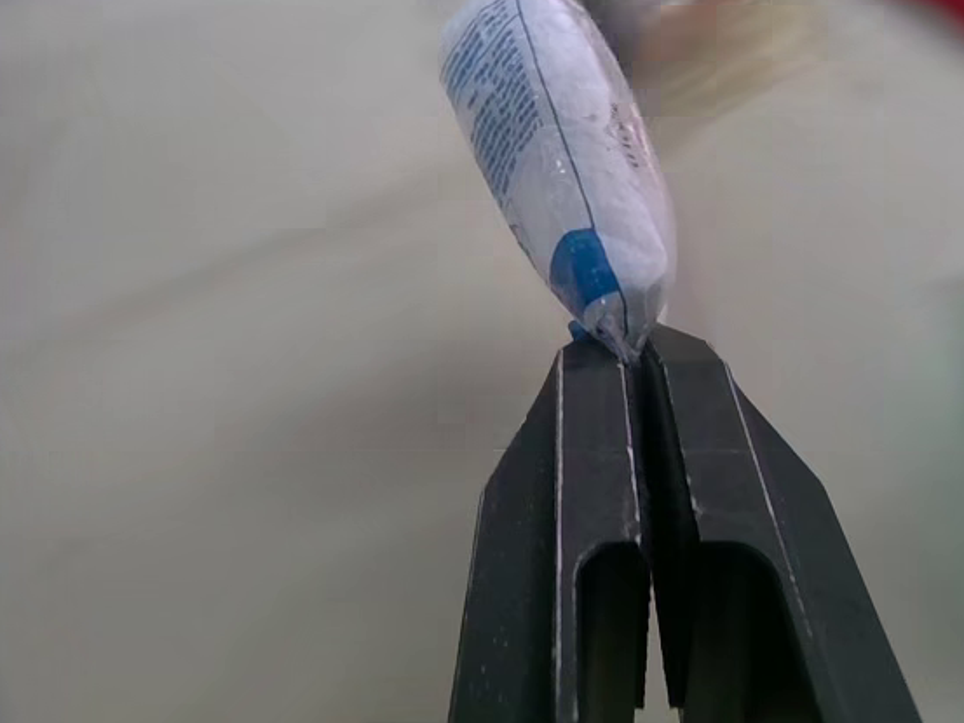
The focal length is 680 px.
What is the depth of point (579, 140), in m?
0.09
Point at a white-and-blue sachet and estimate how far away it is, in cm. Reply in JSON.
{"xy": [558, 155], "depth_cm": 9.4}
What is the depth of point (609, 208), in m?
0.09
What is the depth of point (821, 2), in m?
0.21
